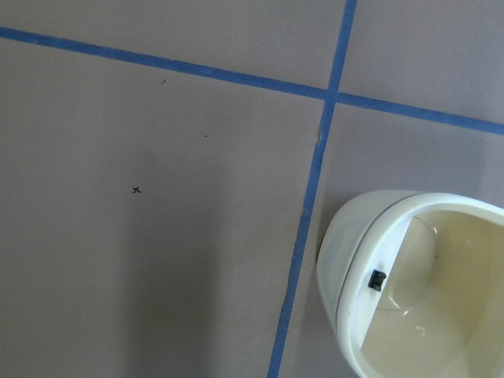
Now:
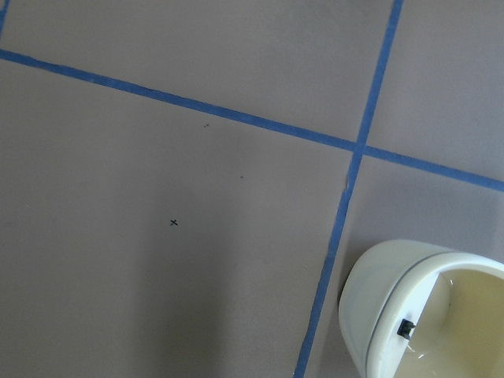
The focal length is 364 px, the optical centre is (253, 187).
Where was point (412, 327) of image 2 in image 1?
[384, 277]
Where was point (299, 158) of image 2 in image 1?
[267, 111]
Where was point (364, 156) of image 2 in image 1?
[337, 104]
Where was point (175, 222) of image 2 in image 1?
[137, 189]
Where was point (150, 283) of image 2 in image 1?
[117, 255]
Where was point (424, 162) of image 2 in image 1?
[403, 106]
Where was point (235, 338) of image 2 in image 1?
[212, 306]
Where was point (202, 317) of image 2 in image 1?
[175, 287]
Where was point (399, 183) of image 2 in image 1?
[376, 130]
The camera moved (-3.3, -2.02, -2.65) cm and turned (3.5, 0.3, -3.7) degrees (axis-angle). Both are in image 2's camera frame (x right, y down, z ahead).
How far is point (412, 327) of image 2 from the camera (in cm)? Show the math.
Same point in image 1: (384, 277)
Lens distortion: small
Without the rotation = (384, 277) rotated by (-3.5, -0.3, 3.7) degrees = (377, 309)
Shift in x = 377 − 412 = -35 px
Pixels from centre = 377 − 253 = 124 px
Depth = (focal length × move right − pixels from centre × move ahead) ÷ shift = (364 × (-3.3) − 124 × (-2.65)) ÷ (-35) = (-1201.2 − (-328.6)) ÷ (-35) = -872.6 ÷ (-35) = 24.9 cm
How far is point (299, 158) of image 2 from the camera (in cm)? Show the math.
Same point in image 1: (267, 111)
Lens distortion: small
Without the rotation = (267, 111) rotated by (-3.5, -0.3, 3.7) degrees = (269, 135)
Shift in x = 269 − 299 = -30 px
Pixels from centre = 269 − 253 = 16 px
Depth = (focal length × move right − pixels from centre × move ahead) ÷ shift = (364 × (-3.3) − 16 × (-2.65)) ÷ (-30) = (-1201.2 − (-42.4)) ÷ (-30) = -1158.8 ÷ (-30) = 38.6 cm
